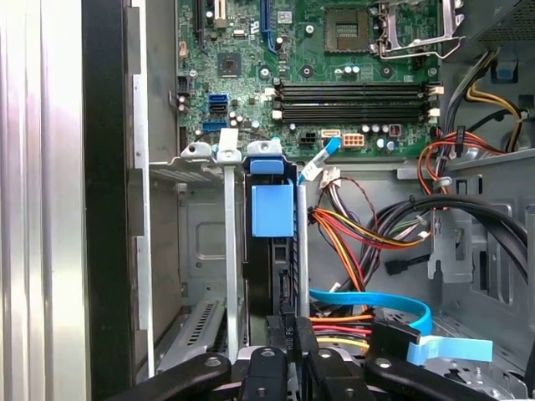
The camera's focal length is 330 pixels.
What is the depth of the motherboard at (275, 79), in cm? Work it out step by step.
Real span ≈ 24.4 cm
Endpoints: (177, 79), (439, 79)
Span in the image = 439 − 177 = 262 px
Depth = focal length × real span / span in the image = 330 × 24.4 / 262 = 30.7 cm
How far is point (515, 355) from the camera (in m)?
0.23
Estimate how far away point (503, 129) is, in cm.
32.1
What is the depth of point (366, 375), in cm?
10.2
